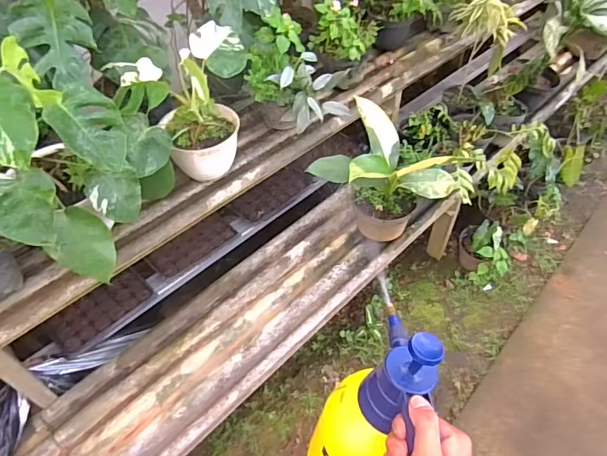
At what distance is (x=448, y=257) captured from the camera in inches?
79.30

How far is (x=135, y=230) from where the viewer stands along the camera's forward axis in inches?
46.58

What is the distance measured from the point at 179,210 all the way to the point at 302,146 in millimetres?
452

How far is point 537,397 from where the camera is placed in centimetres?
156.7

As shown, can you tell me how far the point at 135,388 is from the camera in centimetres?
121.6

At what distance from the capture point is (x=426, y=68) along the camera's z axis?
68.72 inches

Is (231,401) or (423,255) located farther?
(423,255)

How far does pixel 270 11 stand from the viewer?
1288 mm

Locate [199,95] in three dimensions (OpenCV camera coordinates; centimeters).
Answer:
(-23.3, -30.1, 102.3)

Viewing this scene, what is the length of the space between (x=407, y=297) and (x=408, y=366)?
149.9 centimetres

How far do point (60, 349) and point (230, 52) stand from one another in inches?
36.21

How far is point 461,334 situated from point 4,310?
151.4 cm

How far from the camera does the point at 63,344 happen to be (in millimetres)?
1264

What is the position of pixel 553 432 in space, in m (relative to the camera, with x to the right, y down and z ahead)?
(0.858, 0.701, 1.480)

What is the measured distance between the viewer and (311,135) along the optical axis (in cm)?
147.3

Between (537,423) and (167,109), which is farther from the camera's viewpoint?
(537,423)

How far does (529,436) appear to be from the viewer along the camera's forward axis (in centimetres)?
149.0

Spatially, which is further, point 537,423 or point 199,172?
point 537,423

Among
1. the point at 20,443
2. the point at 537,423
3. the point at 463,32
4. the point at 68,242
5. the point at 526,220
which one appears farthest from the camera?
the point at 526,220

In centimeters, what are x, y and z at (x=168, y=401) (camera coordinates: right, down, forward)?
(-35.3, 45.5, 118.8)

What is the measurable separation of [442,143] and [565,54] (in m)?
1.327

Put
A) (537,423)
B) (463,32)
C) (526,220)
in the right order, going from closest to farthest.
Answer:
(537,423) → (463,32) → (526,220)

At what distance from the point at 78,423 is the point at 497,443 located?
4.359 ft
